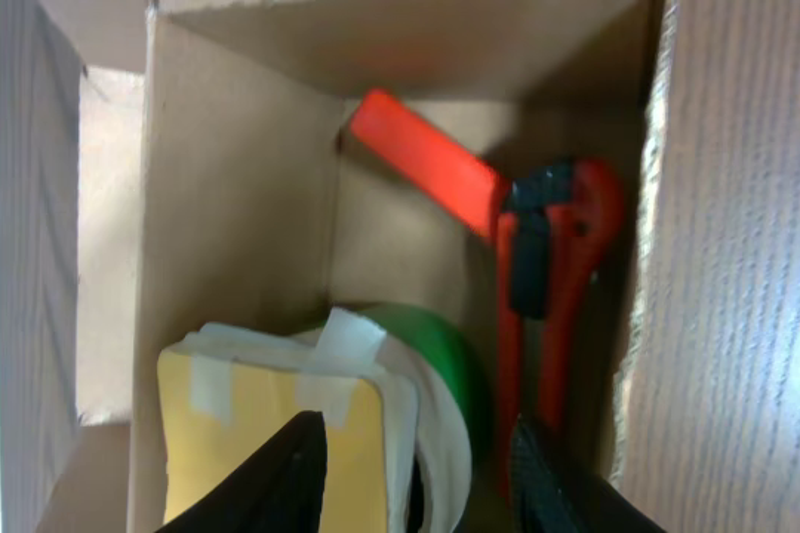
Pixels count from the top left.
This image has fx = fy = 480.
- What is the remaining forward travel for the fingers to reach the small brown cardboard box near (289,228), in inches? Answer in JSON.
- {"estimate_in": 4.9}
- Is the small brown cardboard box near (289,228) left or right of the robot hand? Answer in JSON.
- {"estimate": "left"}
